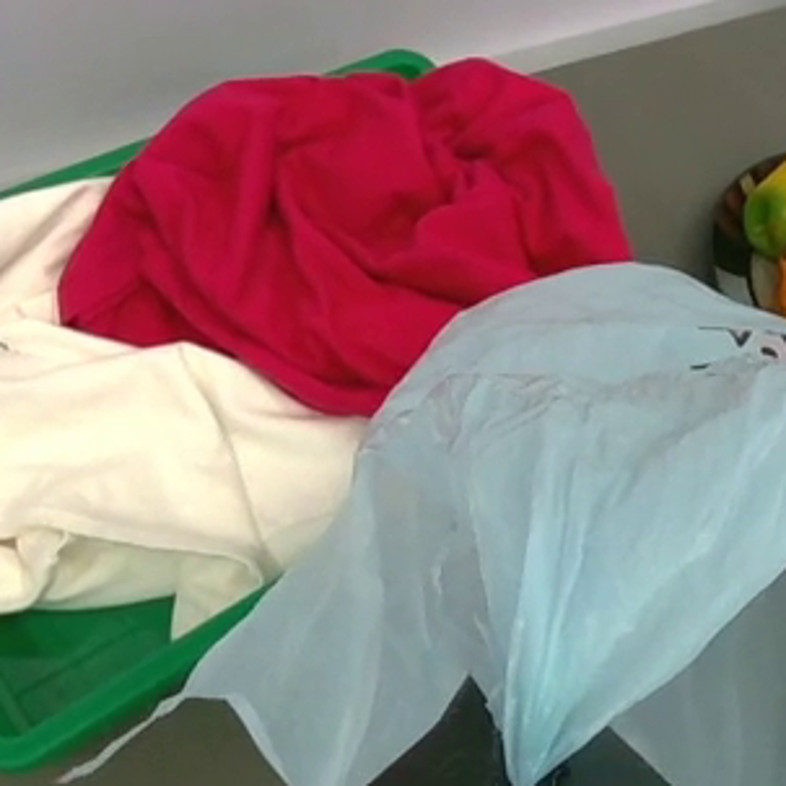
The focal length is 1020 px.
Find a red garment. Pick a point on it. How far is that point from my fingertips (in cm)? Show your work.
Where the fingertips would meet: pixel (528, 666), depth ≈ 14.9 cm
Red garment: pixel (309, 221), depth ≈ 49.5 cm
Ahead = object depth - fingertip depth = 49.5 - 14.9 = 34.6 cm
Right of the fingertips ≈ -10.5 cm
Down from the fingertips ≈ -17.3 cm
Straight-line distance = √(ahead² + right² + down²) = √(34.6² + (-10.5)² + (-17.3)²) = 40.1 cm
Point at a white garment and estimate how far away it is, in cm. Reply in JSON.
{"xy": [37, 463], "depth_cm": 44.5}
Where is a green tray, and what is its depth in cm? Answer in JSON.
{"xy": [27, 688], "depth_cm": 43.2}
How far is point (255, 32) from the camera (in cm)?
55.9
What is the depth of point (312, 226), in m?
0.491
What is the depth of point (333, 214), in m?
0.513
